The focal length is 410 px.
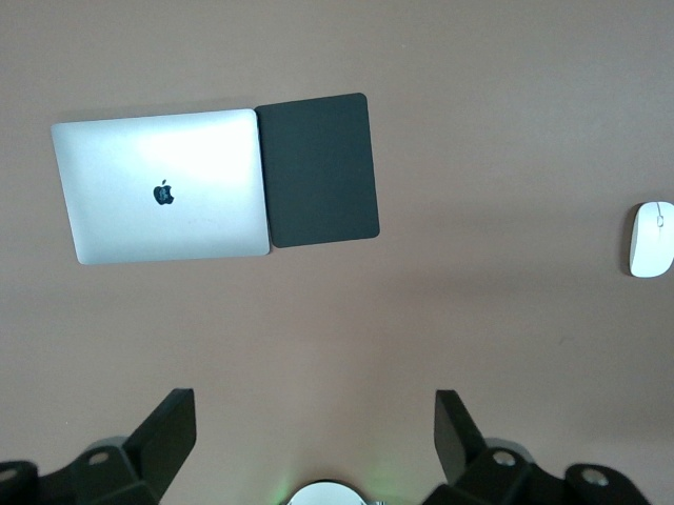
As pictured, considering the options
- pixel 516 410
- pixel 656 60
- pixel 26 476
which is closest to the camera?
pixel 26 476

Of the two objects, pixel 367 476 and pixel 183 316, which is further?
pixel 367 476

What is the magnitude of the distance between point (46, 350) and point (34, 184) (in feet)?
0.894

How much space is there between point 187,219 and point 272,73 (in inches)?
9.61

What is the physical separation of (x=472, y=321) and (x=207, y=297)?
1.369ft

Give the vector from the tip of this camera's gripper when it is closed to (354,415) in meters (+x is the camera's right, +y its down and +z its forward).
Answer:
(0.034, 0.202, 0.516)

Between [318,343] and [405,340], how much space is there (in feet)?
0.457

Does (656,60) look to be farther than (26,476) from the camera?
Yes

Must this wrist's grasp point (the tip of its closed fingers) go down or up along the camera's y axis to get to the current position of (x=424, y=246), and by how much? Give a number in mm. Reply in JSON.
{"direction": "up", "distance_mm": 78}

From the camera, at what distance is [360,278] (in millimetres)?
629

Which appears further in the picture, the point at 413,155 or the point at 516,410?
the point at 516,410

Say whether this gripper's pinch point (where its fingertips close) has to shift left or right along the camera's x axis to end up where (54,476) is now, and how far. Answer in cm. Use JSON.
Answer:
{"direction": "left", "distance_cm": 6.4}

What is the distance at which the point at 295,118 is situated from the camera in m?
0.581

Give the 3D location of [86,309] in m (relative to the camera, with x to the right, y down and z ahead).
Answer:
(-0.408, 0.085, 0.652)

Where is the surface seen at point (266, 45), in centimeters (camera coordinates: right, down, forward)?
(-10.2, -29.3, 56.2)

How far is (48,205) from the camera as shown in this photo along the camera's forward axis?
617mm

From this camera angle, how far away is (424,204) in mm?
603

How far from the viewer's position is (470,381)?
2.172 feet

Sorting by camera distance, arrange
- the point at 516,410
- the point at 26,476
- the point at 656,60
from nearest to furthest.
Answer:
the point at 26,476
the point at 656,60
the point at 516,410

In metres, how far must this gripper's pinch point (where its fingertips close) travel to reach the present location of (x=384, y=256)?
0.468

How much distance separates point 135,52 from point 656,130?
29.28 inches

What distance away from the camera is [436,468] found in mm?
698

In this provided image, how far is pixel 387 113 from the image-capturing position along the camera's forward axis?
0.577m

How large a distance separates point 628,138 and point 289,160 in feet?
1.593

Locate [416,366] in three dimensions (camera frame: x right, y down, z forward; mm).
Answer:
(123, 177, 658)

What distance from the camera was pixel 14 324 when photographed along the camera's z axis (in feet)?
2.167

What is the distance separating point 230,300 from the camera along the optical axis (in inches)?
25.29
